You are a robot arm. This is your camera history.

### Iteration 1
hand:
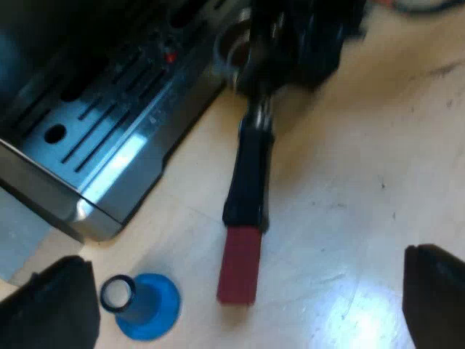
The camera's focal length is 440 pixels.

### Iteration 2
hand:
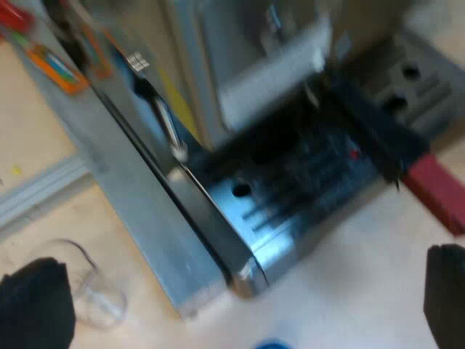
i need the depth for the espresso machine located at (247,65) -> The depth at the espresso machine located at (247,65) is 20.0 centimetres.
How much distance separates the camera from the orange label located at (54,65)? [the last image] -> The z-distance from the camera to the orange label located at (54,65) is 48.6 centimetres.
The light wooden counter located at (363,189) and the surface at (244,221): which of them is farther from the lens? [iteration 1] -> In terms of distance to the camera, between the light wooden counter located at (363,189) and the surface at (244,221) the larger belongs to the light wooden counter located at (363,189).
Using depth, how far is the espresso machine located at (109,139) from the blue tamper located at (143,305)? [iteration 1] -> Between the espresso machine located at (109,139) and the blue tamper located at (143,305), the distance is 13.5 centimetres.
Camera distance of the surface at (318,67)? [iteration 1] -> The distance from the camera to the surface at (318,67) is 20.8 centimetres.
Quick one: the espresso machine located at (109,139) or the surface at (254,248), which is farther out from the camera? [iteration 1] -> Of the surface at (254,248) and the espresso machine located at (109,139), the one with the larger depth is the espresso machine located at (109,139).
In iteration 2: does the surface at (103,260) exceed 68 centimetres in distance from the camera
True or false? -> False.
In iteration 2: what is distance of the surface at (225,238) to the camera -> The surface at (225,238) appears at a camera distance of 39.8 centimetres.
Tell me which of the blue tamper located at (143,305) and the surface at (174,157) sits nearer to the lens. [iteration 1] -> Checking the blue tamper located at (143,305) against the surface at (174,157), the one with less depth is the blue tamper located at (143,305).
